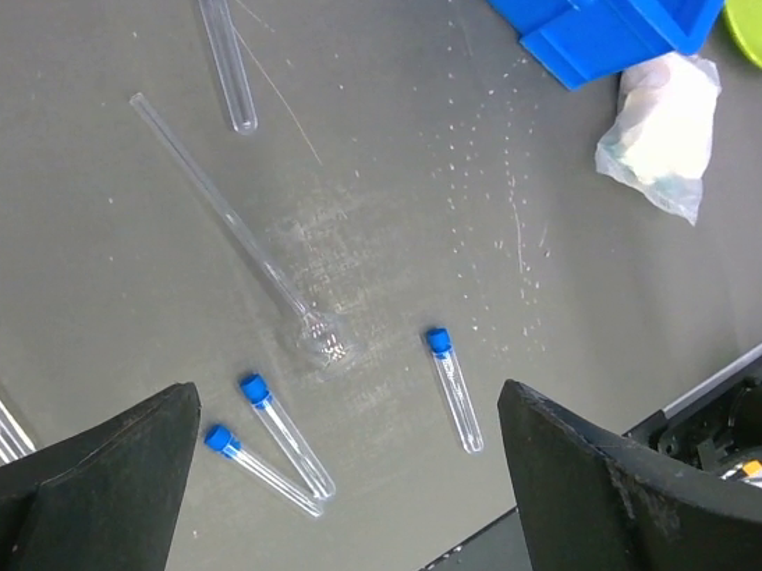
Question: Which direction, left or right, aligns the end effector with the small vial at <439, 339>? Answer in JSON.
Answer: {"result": "right"}

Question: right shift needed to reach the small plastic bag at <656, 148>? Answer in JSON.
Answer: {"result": true}

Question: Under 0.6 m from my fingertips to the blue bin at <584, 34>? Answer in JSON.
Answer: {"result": true}

